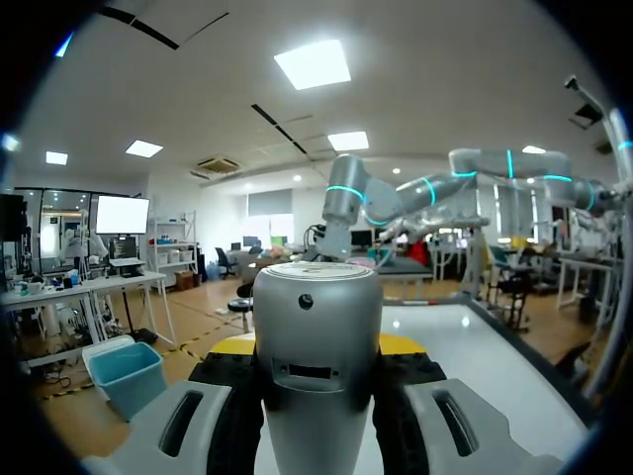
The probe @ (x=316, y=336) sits 0.06 meters from the camera.
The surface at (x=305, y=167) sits 4.19 meters from the camera.
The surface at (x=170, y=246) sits 3.84 meters from the camera.
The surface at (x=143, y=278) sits 1.26 meters from the camera.
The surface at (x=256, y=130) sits 2.62 meters from the camera.
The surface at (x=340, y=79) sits 1.60 meters from the camera.
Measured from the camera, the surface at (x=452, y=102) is 1.73 meters away.
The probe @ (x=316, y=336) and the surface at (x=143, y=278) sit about 1.91 meters from each other.
